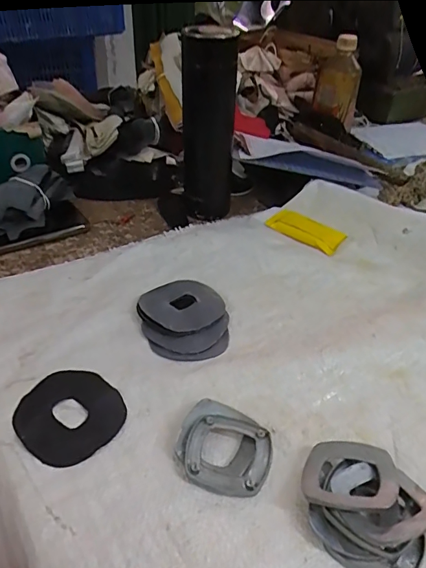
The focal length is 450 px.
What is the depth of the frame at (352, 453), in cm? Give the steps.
Edges: (301, 479), (398, 480)
Actual size ≈ 6.7 cm
Size in pixels = √((398 - 301)² + (480 - 479)²) = 97 px
Distance from the camera = focal length · actual size / size in pixels = 450 · 6.7 / 97 = 31.1 cm
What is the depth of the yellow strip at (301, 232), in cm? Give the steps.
Edges: (273, 215), (338, 246)
Actual size ≈ 9.5 cm
Size in pixels = √((338 - 273)² + (246 - 215)²) = 72 px
Distance from the camera = focal length · actual size / size in pixels = 450 · 9.5 / 72 = 59.4 cm
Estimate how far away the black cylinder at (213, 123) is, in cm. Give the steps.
Edges: (209, 25), (209, 220)
Actual size ≈ 25.3 cm
Size in pixels = 220 - 25 = 195 px
Distance from the camera = focal length · actual size / size in pixels = 450 · 25.3 / 195 = 58.4 cm
